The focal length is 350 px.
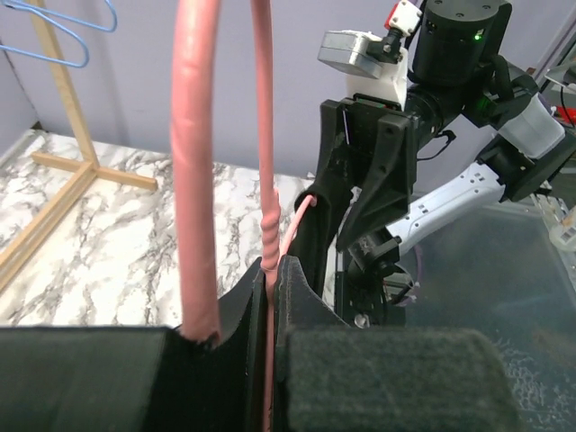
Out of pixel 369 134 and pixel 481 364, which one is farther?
pixel 369 134

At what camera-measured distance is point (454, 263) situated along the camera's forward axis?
2.396 ft

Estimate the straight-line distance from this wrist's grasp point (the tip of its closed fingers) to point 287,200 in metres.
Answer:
0.64

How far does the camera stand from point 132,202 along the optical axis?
2.370 feet

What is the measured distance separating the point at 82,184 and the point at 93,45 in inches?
10.97

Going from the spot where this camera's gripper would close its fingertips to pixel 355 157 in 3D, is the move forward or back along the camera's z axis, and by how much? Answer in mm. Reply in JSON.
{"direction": "forward", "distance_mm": 176}

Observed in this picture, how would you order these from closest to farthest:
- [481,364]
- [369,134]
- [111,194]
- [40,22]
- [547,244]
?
[481,364], [369,134], [40,22], [111,194], [547,244]

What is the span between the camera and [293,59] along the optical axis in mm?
677

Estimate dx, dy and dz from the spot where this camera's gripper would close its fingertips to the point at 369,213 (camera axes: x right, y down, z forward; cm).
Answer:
(7.8, -2.5, 16.9)

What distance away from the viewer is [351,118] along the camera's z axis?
12.26 inches

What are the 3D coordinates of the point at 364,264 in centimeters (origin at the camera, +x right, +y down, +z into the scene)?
(11.6, 6.9, 56.6)

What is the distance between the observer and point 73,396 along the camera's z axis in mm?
30

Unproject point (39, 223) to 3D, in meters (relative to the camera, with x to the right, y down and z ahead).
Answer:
(-0.445, 0.005, 0.616)

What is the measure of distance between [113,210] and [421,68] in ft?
2.04

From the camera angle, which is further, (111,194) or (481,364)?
(111,194)

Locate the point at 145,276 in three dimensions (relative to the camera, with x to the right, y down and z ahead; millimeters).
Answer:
(-257, 98, 618)

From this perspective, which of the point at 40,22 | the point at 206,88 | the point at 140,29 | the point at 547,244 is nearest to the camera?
the point at 206,88

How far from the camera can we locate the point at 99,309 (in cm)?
57.0

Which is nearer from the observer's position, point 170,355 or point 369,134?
point 170,355

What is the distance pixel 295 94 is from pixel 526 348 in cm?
64.9

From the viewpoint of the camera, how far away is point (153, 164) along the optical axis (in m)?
0.80

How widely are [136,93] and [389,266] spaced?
64.5cm

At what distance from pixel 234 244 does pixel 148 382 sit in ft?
2.19

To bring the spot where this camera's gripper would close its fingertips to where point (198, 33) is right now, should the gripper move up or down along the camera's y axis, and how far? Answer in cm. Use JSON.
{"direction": "up", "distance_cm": 4.9}

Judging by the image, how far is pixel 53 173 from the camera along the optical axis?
2.443ft

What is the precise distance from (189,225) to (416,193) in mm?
867

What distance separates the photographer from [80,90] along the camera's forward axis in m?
0.78
